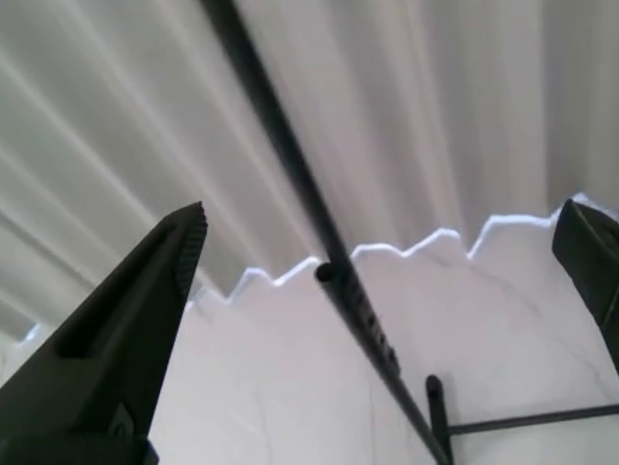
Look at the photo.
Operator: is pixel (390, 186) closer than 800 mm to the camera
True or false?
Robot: False
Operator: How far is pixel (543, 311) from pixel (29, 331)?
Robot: Roughly 1658 mm
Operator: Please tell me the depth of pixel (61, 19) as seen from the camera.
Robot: Roughly 885 mm
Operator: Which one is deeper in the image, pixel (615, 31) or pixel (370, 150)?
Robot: Pixel (370, 150)
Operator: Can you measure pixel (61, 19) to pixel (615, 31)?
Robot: Roughly 1063 mm
